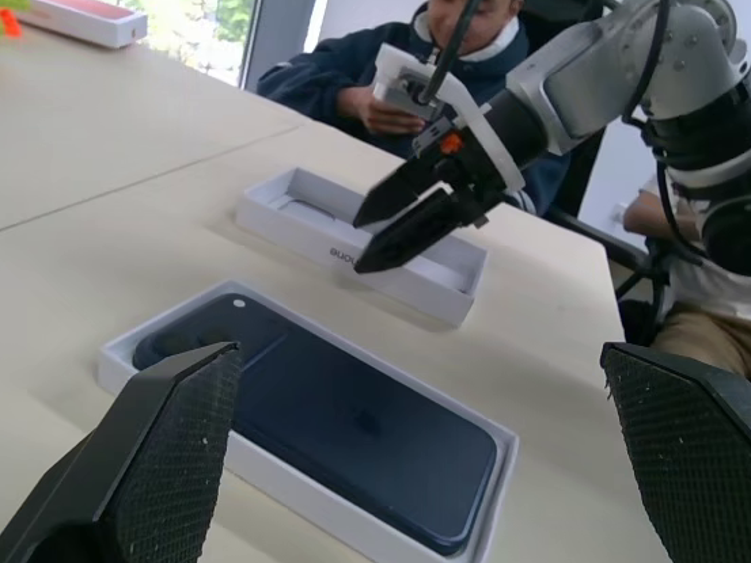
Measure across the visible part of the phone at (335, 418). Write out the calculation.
True size ≈ 16.1 cm
Edge pixels: (171, 324), (482, 503)
Size in the image = sqrt((482 - 171)^2 + (503 - 324)^2) = 359 px
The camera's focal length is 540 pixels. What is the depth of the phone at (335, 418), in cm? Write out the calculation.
Distance from the camera = focal length * true size / size in the image = 540 * 16.1 / 359 = 24.2 cm
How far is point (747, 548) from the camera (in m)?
0.07
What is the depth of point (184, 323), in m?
0.25
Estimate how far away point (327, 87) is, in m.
0.99
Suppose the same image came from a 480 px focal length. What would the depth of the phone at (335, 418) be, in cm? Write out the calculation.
Distance from the camera = focal length * true size / size in the image = 480 * 16.1 / 359 = 21.5 cm
